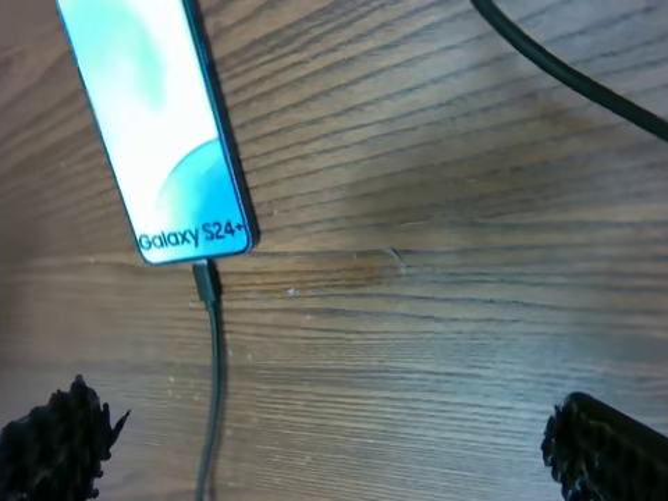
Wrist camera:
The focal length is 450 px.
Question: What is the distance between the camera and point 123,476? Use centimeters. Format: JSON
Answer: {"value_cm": 33.8}

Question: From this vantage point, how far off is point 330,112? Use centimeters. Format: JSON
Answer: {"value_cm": 19.7}

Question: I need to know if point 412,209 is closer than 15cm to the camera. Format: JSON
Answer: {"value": false}

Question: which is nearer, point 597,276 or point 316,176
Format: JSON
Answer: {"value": "point 597,276"}

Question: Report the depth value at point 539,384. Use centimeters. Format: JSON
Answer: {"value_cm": 20.0}

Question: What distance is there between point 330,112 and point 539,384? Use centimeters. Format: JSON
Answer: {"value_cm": 15.2}

